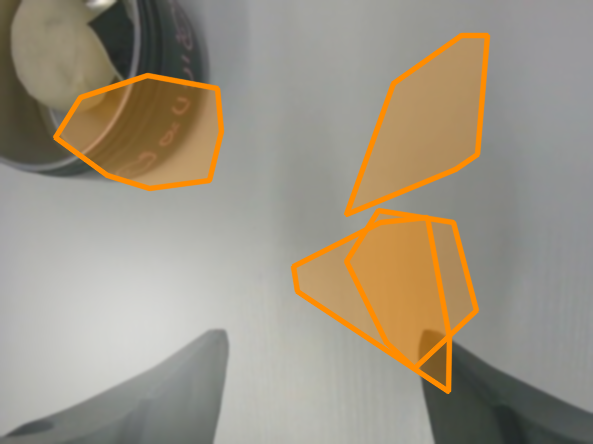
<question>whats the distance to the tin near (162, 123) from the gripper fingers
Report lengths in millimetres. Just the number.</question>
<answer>162</answer>
